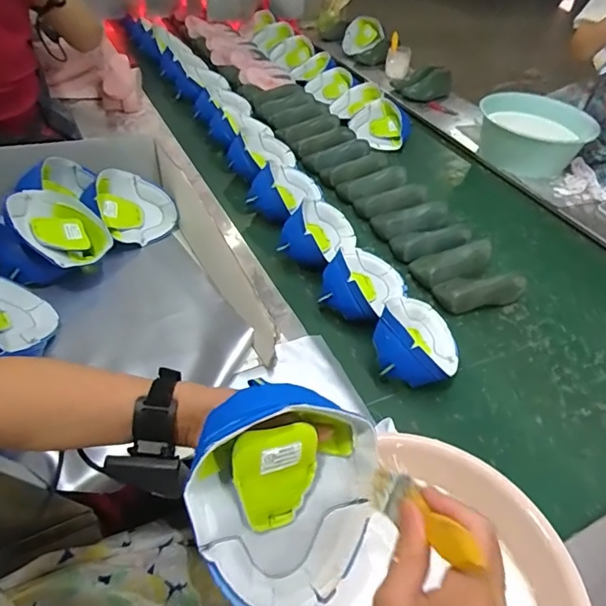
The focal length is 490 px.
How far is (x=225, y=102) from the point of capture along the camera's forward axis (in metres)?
1.466

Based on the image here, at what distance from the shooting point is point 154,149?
100.3 centimetres

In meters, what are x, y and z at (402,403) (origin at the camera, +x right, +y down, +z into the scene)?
(0.156, 0.158, 0.764)

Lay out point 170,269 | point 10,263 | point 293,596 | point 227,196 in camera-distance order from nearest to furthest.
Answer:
point 293,596
point 10,263
point 170,269
point 227,196

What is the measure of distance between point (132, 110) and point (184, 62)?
1.095 ft

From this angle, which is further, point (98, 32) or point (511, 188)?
point (511, 188)

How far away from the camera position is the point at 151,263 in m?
0.912

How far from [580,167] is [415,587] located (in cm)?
139.6

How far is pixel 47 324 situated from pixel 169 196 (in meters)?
0.369

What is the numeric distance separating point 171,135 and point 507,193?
93.5 centimetres

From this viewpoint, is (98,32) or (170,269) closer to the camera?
(170,269)

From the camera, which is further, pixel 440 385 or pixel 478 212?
pixel 478 212

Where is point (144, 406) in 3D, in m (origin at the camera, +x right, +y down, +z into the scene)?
(-0.140, 0.092, 0.430)

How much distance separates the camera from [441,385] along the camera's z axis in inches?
32.10

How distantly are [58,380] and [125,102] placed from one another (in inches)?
44.47

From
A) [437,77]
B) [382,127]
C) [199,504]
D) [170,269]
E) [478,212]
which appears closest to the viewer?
[199,504]

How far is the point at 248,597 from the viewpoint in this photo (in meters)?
0.366

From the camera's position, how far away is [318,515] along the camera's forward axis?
410 millimetres

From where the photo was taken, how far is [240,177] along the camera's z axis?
3.904ft

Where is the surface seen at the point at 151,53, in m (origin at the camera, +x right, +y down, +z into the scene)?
(-0.507, -0.836, 1.648)

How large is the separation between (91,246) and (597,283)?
40.91 inches

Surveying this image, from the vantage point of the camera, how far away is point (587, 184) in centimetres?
130.9

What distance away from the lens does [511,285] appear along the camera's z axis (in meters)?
0.954
